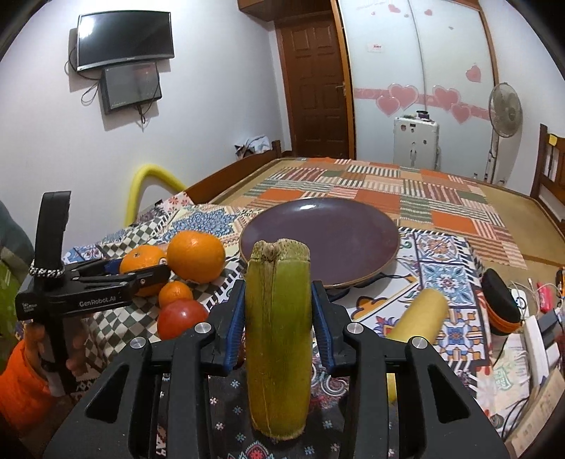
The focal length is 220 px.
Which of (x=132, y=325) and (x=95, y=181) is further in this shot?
(x=95, y=181)

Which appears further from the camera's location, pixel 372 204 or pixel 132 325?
pixel 372 204

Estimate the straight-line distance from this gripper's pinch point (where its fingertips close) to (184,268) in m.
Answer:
0.123

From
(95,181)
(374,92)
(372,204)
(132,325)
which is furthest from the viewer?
(374,92)

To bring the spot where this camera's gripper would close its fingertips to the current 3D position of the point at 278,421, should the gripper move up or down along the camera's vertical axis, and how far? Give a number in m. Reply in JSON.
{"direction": "down", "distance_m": 0.067}

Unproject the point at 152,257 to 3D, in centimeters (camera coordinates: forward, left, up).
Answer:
(20.9, 13.4, -2.5)

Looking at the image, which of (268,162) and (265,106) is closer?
(268,162)

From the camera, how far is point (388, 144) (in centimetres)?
173.1

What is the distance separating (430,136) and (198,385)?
179.8 centimetres

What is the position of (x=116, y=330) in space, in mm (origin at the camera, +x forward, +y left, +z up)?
(175, 176, -106)

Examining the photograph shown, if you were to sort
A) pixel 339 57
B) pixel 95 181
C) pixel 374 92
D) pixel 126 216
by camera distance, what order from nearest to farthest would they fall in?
1. pixel 95 181
2. pixel 126 216
3. pixel 374 92
4. pixel 339 57

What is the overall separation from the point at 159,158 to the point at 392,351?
5.097 ft

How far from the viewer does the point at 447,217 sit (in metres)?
0.602

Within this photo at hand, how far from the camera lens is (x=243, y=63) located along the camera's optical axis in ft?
5.740

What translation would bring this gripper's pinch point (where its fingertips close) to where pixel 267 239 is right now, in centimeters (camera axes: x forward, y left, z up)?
(15.0, 1.3, 2.9)

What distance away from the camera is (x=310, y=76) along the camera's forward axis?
2.156 m

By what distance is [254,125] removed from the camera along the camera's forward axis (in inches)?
85.32

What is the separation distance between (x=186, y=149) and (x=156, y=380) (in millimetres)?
1673

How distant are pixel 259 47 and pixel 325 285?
2861mm

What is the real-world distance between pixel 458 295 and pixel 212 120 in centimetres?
192.4

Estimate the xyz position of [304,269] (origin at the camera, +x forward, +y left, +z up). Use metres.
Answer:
(0.105, -0.014, -0.017)

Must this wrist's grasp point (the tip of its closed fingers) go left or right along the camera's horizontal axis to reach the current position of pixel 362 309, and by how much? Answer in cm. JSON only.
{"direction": "right", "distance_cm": 7.9}

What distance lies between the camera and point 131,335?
0.563ft

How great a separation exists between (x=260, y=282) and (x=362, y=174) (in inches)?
41.95

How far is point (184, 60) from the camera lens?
1170 millimetres

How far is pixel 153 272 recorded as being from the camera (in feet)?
0.622

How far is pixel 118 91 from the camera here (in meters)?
0.781
